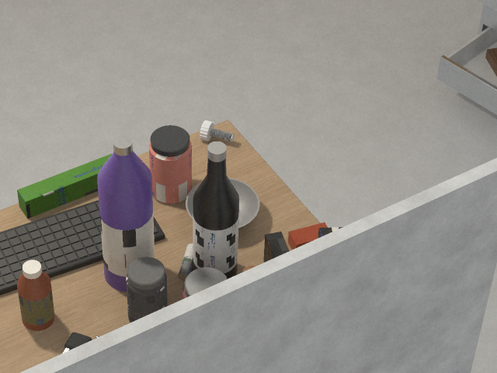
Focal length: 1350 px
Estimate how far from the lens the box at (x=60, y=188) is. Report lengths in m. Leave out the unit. 2.41
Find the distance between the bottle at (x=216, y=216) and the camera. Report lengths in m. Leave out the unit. 2.18
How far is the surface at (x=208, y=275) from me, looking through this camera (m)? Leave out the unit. 2.20
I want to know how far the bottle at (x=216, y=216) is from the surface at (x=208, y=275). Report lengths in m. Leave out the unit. 0.10
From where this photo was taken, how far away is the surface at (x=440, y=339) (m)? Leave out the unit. 2.04
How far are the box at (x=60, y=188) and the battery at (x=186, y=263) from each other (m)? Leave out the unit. 0.28
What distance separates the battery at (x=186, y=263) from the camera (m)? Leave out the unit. 2.33
